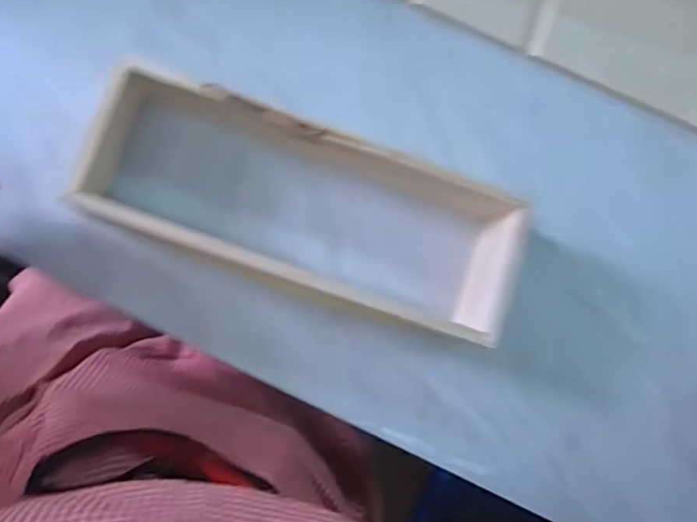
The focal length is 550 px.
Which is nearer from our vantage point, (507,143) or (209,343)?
(209,343)

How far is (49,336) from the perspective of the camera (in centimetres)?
42.4

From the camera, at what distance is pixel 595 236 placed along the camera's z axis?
0.439m

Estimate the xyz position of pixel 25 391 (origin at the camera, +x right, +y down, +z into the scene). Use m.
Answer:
(-0.234, 0.094, 0.374)

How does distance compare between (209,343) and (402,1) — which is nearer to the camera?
(209,343)

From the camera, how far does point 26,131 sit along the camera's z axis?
0.356 meters

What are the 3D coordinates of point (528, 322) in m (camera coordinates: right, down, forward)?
(0.133, 0.046, 0.436)

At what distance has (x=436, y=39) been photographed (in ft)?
1.396

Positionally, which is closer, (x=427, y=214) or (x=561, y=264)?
(x=427, y=214)

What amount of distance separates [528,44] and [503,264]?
188 millimetres

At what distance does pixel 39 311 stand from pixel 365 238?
0.286 m

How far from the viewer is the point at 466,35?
0.434 meters

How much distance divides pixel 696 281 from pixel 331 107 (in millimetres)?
308

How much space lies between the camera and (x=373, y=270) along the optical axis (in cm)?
39.8

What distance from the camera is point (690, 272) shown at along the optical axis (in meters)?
0.452

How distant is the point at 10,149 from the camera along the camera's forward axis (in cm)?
35.0

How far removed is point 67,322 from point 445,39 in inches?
15.03

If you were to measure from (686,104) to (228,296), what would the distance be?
1.275ft

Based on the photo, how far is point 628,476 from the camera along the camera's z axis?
0.439 metres

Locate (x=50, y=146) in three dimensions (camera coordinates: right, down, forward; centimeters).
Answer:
(-20.9, -8.0, 35.9)

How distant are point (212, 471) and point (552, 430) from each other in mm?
251
